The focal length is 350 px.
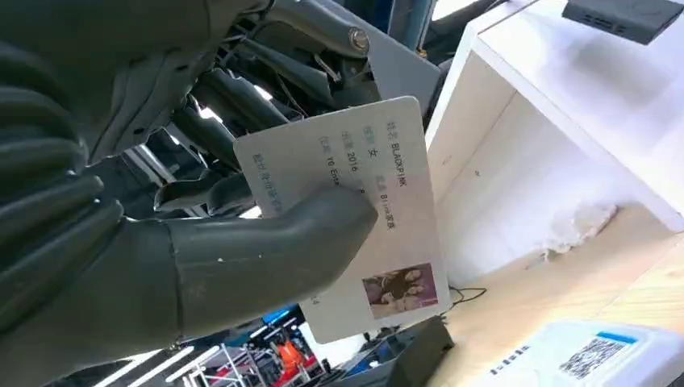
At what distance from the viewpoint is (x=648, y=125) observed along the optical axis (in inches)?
10.94

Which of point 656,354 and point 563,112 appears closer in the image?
point 656,354

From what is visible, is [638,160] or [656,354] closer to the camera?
[656,354]

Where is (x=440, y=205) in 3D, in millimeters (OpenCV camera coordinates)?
(248, 19, 945)

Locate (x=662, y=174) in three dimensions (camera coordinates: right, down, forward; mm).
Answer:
(238, -19, 262)

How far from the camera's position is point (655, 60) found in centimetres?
30.1

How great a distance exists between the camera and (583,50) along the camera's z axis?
12.06 inches

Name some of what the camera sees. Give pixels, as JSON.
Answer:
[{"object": "white box-shaped stand", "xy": [557, 121]}, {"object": "QR code label", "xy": [593, 355]}, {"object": "white rectangular ID-style card", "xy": [407, 222]}]

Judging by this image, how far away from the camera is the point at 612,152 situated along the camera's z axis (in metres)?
0.270

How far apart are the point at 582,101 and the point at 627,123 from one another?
0.038 meters

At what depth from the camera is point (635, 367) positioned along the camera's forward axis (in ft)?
0.340

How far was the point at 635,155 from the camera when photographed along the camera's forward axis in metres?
0.269

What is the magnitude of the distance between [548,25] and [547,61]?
43 mm

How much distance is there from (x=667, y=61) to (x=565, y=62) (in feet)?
0.285

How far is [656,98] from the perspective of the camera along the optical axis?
0.940 feet

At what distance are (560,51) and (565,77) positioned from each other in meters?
0.029

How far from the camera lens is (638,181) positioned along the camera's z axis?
0.862 feet
